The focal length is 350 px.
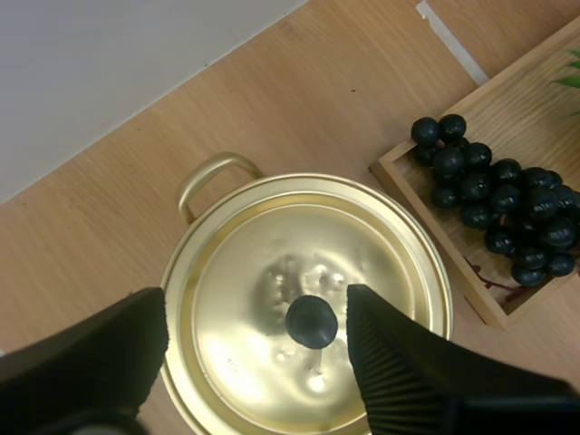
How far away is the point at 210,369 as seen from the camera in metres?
0.199

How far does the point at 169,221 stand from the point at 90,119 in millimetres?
94

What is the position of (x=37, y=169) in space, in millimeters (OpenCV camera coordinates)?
(-198, -36, 267)

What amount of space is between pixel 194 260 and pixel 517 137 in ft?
0.916

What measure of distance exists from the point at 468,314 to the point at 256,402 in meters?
0.188

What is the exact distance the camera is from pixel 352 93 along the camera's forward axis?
0.988ft

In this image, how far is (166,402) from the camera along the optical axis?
26.4 centimetres

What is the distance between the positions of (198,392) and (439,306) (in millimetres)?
148

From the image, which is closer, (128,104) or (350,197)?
(350,197)

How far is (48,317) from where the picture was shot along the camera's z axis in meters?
0.267

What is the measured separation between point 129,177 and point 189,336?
150mm

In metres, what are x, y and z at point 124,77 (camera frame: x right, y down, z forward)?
(-0.120, -0.097, 0.243)

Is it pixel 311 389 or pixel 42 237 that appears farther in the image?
pixel 42 237

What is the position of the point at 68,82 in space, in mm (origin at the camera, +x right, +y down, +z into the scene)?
(-140, -83, 214)

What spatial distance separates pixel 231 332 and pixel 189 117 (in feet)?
0.592

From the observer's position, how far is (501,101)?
29.8 centimetres

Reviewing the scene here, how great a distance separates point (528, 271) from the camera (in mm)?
259

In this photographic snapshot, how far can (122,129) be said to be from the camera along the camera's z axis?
28.6 cm

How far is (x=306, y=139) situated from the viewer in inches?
11.59

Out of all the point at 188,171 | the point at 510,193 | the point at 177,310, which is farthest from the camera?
the point at 188,171

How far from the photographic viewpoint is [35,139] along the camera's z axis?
0.237 m

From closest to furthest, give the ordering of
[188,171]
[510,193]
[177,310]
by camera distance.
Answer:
[177,310] → [510,193] → [188,171]

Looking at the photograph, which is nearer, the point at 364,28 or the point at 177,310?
the point at 177,310
